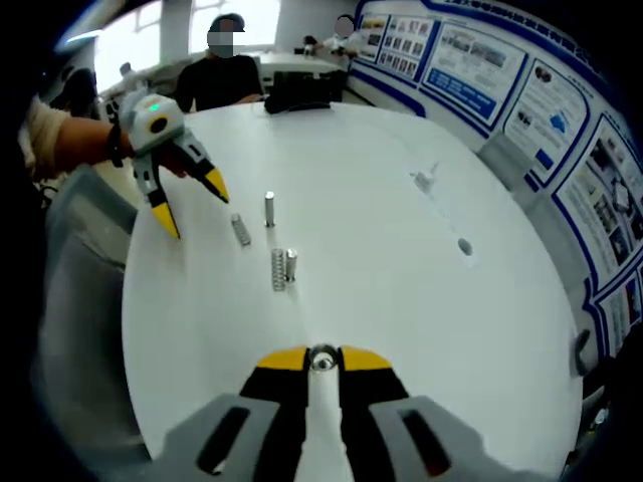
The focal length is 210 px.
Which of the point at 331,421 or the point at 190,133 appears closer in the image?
the point at 331,421

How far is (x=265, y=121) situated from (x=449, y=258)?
565 mm

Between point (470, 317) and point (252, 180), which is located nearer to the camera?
point (470, 317)

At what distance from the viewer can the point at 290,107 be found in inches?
21.36

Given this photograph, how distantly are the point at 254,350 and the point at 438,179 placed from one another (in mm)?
549

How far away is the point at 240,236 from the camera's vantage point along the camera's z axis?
10.81 inches

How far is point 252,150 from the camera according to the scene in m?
0.405

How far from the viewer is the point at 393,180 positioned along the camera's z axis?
0.423 m

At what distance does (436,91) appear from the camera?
5.656ft

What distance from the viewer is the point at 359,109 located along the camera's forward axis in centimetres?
66.7

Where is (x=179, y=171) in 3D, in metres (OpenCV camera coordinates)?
(-0.212, -0.112, 0.240)

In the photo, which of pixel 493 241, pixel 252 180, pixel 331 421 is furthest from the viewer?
pixel 493 241

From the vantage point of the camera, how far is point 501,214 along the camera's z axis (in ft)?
1.576

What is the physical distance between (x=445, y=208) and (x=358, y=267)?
0.917 ft

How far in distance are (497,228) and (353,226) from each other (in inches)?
17.09

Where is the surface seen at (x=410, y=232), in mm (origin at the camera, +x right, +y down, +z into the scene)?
(148, -27, 344)

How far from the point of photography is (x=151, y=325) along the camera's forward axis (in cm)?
18.5
